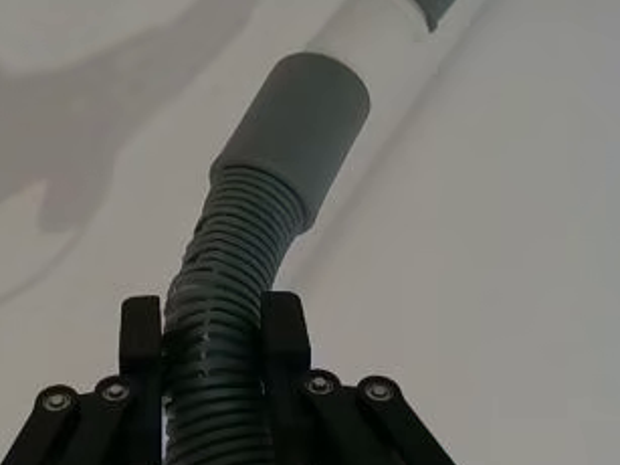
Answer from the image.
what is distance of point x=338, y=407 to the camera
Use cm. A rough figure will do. Roughly 15 cm from the viewpoint.
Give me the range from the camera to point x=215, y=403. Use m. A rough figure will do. Estimated at 0.15 m.
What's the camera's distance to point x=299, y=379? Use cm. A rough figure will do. 15 cm from the camera.
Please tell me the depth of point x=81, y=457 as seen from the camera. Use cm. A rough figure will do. Its depth is about 13 cm.
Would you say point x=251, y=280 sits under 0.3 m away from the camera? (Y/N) Y.
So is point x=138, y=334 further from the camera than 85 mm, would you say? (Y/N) Y.
